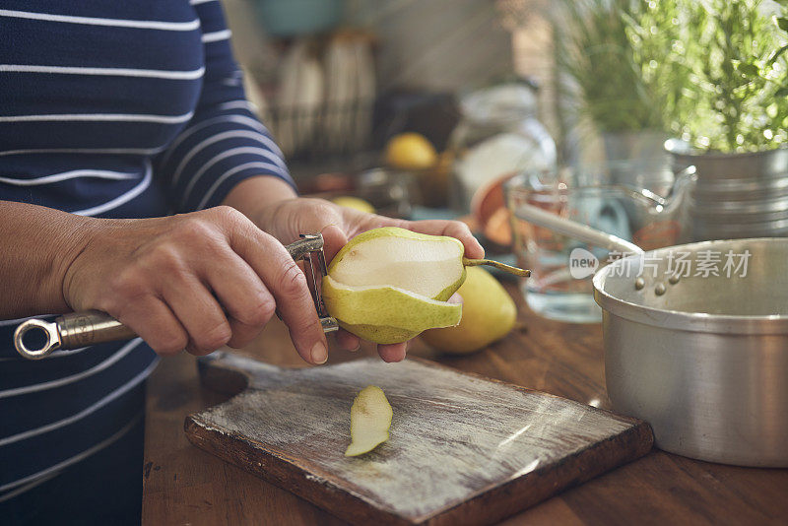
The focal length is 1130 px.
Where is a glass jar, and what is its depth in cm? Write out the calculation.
Location: (496, 141)
Edge pixels: (452, 207), (533, 89)
Span in the image = sqrt((533 - 452)**2 + (207 - 89)**2) = 143 px
Real span ~ 16.4 cm
Depth = focal length * real span / span in the image = 1130 * 16.4 / 143 = 129.6 cm
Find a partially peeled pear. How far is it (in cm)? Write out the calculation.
Location: (397, 284)
Edge pixels: (324, 297), (527, 272)
Span in the image = sqrt((527 - 324)**2 + (297 - 272)**2) = 205 px
Real span ~ 12.8 cm
Depth = focal length * real span / span in the image = 1130 * 12.8 / 205 = 70.6 cm
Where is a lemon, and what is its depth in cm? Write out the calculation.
Location: (411, 152)
Edge pixels: (386, 149), (436, 155)
Span in the image = sqrt((436 - 386)**2 + (155 - 149)**2) = 50 px
Real span ~ 6.6 cm
Depth = focal length * real span / span in the image = 1130 * 6.6 / 50 = 149.2 cm
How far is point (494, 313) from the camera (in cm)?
82.0
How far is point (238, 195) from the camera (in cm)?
89.1
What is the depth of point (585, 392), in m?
0.73
